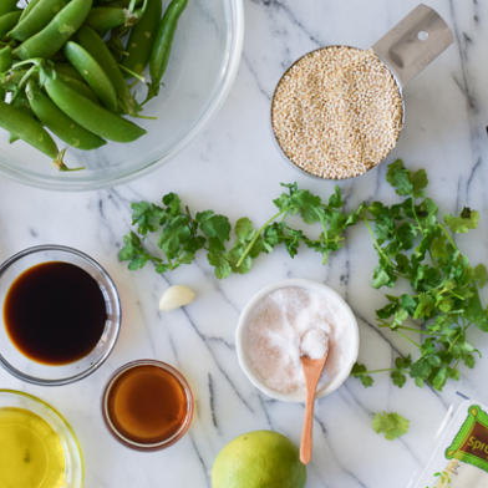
In this image, the depth of the wooden spoon is roughly 57.7cm.
Pixel (456, 371) is at a depth of 59.1cm.
Looking through the camera, the small glass bowl of soy sauce seen at (50, 315) is about 58.5cm away.
The range from the camera to the clear glass bowl seen at (4, 339) is 58.8cm.
As the crow flies, the wooden spoon seen at (310, 390) to the stainless steel measuring cup seen at (396, 57) is 19.9cm.
